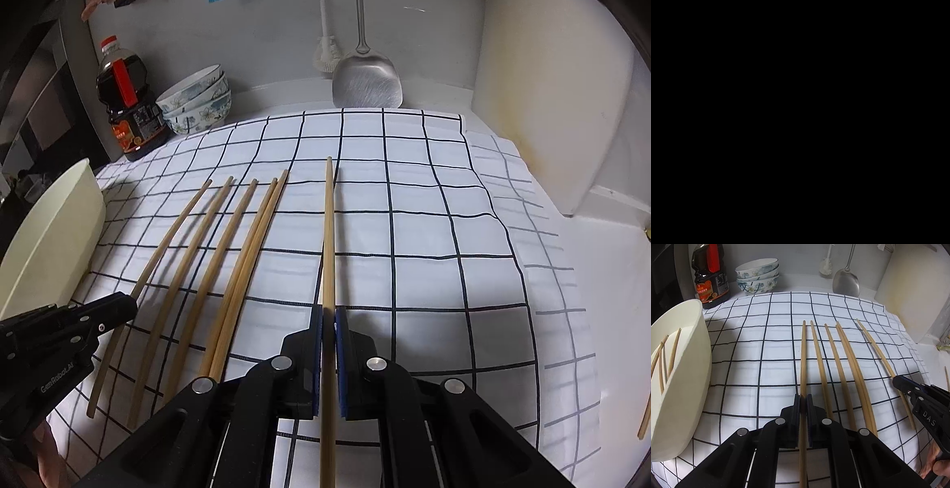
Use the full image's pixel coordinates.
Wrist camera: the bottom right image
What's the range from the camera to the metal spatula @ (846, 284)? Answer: Roughly 27.6 cm from the viewpoint.
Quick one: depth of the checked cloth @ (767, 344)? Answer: It's roughly 18.3 cm from the lens.
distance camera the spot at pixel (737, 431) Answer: Estimated at 6.4 cm.
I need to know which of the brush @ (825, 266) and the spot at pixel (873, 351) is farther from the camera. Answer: The brush @ (825, 266), by depth.
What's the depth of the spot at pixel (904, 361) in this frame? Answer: It's about 19.5 cm away.
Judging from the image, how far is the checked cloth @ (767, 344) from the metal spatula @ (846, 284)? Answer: Close to 28.7 cm.
